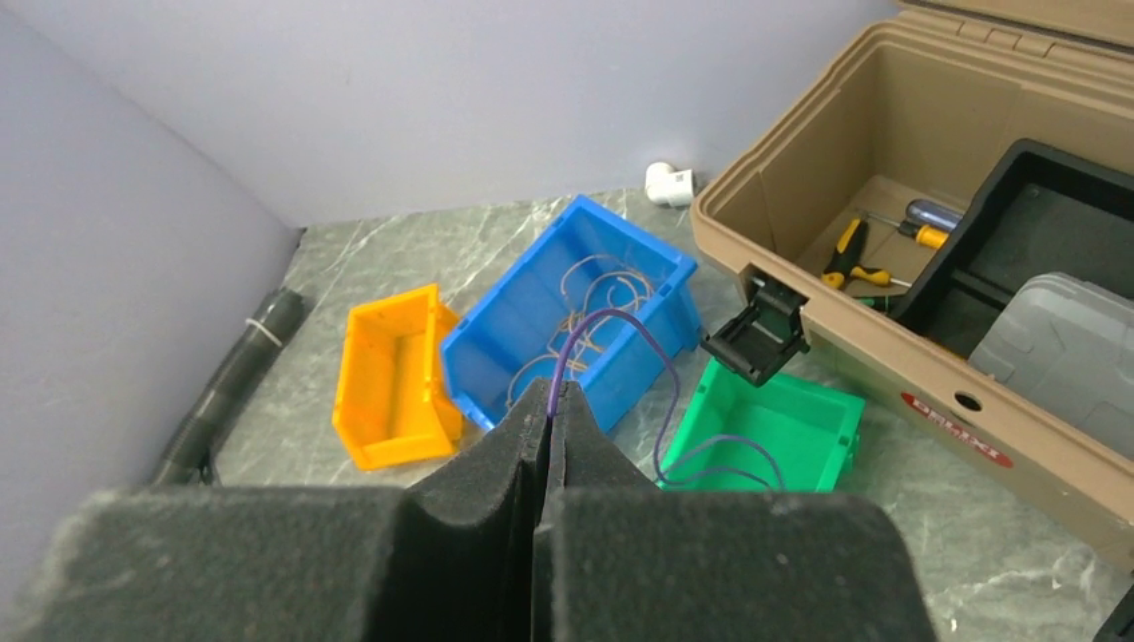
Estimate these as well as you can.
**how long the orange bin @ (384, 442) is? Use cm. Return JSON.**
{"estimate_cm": 18.3}

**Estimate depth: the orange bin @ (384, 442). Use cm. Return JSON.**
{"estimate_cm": 60.5}

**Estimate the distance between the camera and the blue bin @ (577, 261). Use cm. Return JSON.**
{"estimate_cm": 60.2}

